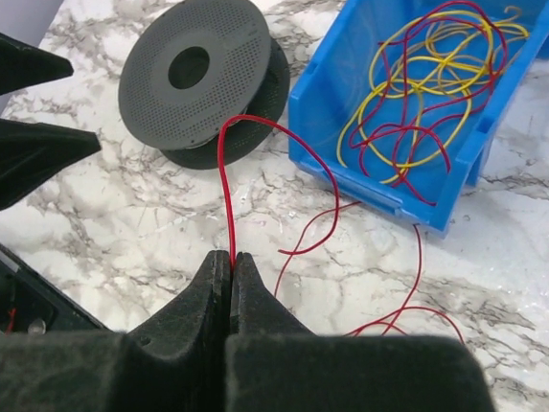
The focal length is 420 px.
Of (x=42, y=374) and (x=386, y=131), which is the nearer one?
(x=42, y=374)

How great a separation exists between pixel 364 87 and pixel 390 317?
22.8cm

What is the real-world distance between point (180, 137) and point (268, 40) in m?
0.136

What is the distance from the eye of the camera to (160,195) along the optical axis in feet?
1.676

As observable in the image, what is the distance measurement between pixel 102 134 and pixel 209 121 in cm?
23.2

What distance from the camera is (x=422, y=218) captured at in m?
0.340

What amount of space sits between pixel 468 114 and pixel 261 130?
0.693 ft

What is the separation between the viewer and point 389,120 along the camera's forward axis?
0.426 meters

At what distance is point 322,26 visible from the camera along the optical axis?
1.615 feet

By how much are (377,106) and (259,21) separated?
0.155 meters

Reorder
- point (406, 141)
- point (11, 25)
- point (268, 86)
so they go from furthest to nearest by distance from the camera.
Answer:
point (11, 25) > point (268, 86) > point (406, 141)

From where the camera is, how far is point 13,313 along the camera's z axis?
536 millimetres

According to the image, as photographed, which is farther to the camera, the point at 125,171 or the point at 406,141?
the point at 125,171

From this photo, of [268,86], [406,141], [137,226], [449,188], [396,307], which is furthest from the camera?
[137,226]

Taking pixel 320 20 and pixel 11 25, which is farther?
pixel 11 25

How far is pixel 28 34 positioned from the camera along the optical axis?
0.723 meters

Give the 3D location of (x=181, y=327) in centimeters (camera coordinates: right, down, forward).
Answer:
(-1.8, 2.4, 8.0)

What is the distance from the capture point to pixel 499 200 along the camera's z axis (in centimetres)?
37.4

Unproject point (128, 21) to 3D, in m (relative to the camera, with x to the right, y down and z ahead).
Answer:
(-0.225, -0.285, 0.627)

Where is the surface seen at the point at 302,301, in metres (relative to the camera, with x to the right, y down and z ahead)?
(0.027, 0.094, 0.411)

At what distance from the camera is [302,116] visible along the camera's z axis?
1.182 feet

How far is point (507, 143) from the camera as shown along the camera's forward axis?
385mm

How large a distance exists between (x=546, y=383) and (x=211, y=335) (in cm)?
35.0
